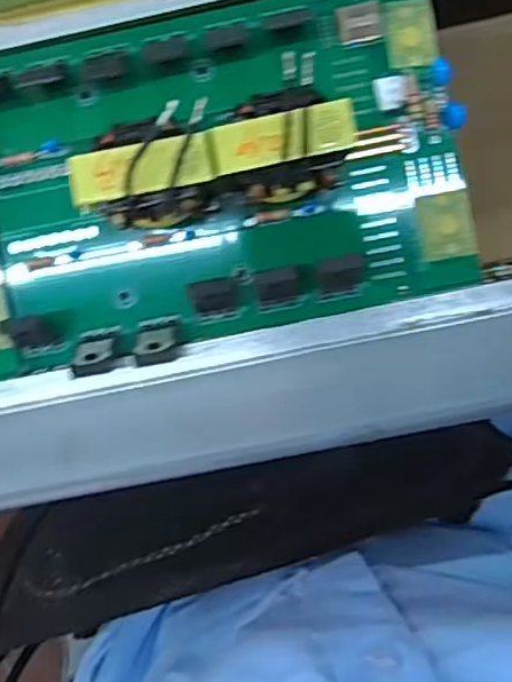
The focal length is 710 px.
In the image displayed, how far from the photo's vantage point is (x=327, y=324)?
0.876 feet

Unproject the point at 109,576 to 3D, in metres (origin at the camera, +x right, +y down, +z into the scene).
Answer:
(-0.077, 0.120, 0.384)

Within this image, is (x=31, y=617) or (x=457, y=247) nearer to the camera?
(x=457, y=247)

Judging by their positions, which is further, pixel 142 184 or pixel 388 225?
pixel 388 225

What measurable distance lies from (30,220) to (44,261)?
1.7 centimetres

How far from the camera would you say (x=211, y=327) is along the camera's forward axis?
27.0 centimetres

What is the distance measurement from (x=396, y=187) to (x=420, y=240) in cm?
2.2

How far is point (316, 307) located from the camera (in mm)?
272

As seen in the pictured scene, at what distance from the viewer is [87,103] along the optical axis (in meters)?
0.264

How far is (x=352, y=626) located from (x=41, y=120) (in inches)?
8.50

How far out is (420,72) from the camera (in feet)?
0.844

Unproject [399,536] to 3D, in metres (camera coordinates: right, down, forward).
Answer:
(0.072, 0.097, 0.380)

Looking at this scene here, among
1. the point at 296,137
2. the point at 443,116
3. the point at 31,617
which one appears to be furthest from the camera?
the point at 31,617

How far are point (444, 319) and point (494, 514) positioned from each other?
16.9cm

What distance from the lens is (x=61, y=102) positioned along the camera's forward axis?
0.265m

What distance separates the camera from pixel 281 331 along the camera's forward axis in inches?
10.51

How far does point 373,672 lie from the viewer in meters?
0.239

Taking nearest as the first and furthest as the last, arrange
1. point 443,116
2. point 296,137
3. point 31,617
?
point 296,137
point 443,116
point 31,617

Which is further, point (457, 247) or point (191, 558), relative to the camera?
point (191, 558)

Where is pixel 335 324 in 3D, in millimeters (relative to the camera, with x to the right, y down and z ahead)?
(29, -7, 267)

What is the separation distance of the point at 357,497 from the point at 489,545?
74 millimetres

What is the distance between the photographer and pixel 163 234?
0.269m

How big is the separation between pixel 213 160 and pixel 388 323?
3.69 inches
